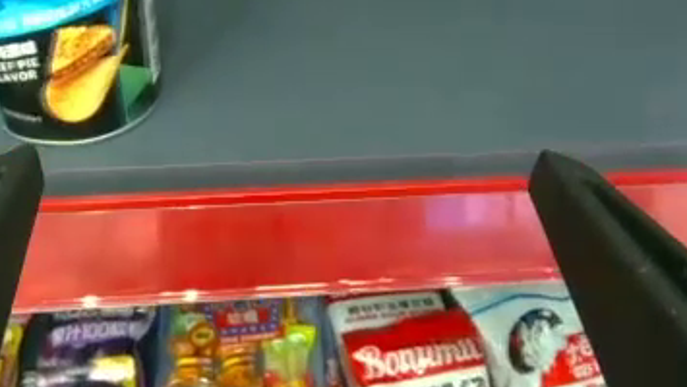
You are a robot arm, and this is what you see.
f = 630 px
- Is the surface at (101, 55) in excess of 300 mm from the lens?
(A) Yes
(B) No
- (B)
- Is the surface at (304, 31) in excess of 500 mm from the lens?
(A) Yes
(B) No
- (B)
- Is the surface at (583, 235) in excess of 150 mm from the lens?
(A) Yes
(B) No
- (B)
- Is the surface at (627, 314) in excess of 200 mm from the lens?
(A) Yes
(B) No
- (B)
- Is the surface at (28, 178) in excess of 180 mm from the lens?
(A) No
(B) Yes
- (A)
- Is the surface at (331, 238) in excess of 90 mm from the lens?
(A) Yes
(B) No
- (A)
